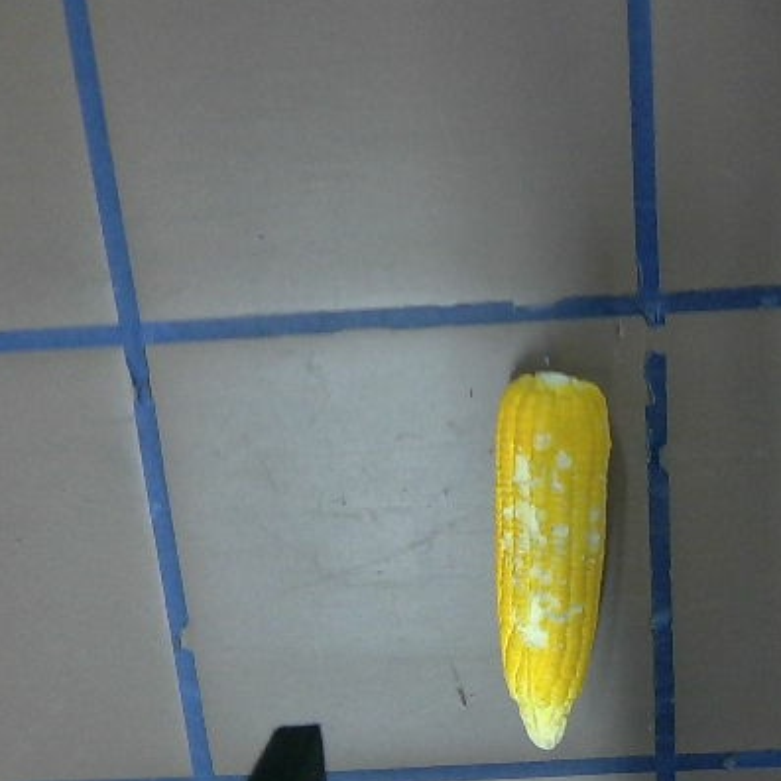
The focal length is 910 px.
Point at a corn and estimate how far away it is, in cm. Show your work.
Position in the image: (551, 418)
Edges: (496, 560), (602, 560)
Size in the image = 602 - 496 = 106 px
Real size ≈ 4.6 cm
Distance from the camera = focal length * real size / size in the image = 910 * 4.6 / 106 = 39.5 cm
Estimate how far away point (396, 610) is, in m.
0.446
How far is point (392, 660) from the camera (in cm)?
45.3
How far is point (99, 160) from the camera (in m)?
0.392
